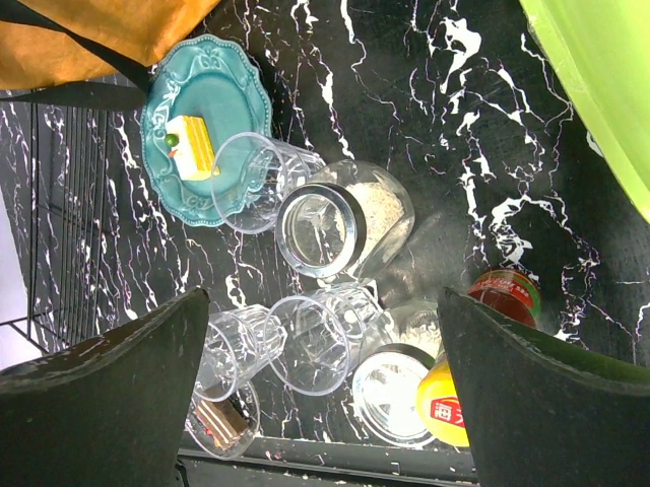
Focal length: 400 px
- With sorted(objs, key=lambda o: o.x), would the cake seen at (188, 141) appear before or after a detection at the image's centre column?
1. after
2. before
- 2
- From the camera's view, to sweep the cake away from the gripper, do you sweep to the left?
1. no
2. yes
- 2
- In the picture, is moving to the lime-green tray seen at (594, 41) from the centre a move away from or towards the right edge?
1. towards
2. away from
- 1
